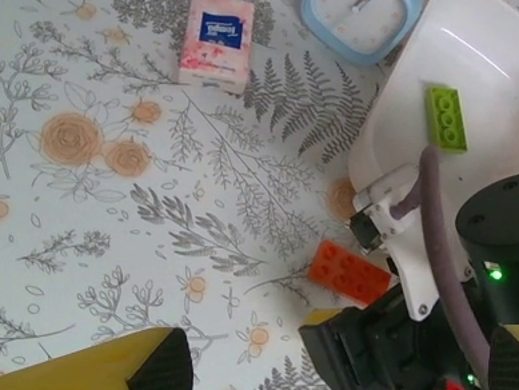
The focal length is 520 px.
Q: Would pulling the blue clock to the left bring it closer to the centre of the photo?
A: Yes
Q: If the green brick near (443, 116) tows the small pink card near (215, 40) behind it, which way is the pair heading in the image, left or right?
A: Right
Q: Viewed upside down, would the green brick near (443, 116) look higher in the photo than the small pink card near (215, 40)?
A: Yes
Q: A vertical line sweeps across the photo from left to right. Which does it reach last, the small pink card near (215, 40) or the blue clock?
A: The blue clock
